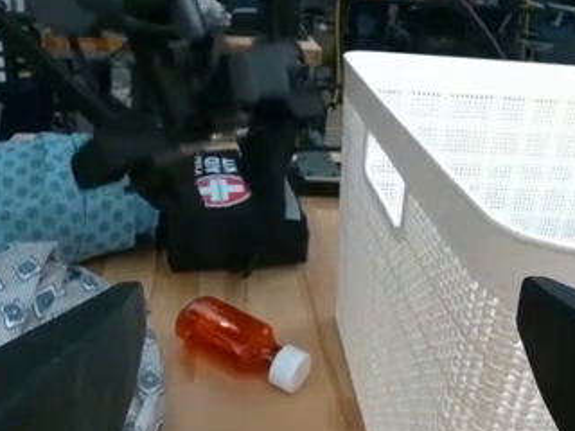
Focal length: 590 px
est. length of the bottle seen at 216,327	104 mm
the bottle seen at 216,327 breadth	36 mm
